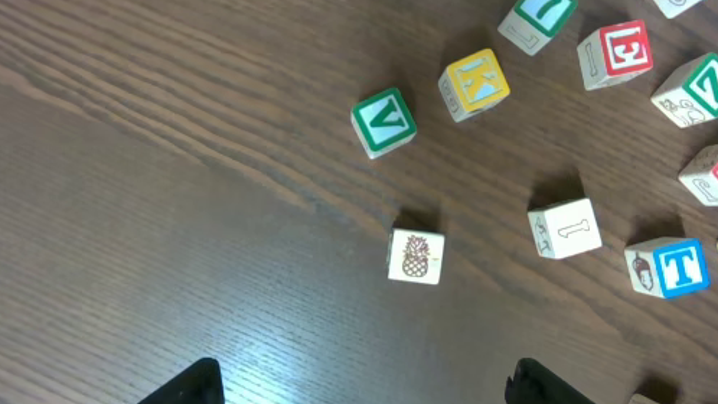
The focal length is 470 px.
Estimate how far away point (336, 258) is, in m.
0.30
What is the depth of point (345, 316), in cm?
30.5
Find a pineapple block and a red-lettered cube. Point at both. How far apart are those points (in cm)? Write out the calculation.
Pineapple block: pixel (414, 251), depth ≈ 27.6 cm
Red-lettered cube: pixel (613, 52), depth ≈ 27.9 cm
Difference in the image plane ≈ 16.9 cm
Depth difference = 27.9 - 27.6 = 0.3 cm
Straight-line distance = √(difference in the image plane² + depth difference²) = √(16.9² + 0.3²) = 16.9 cm
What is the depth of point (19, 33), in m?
0.30
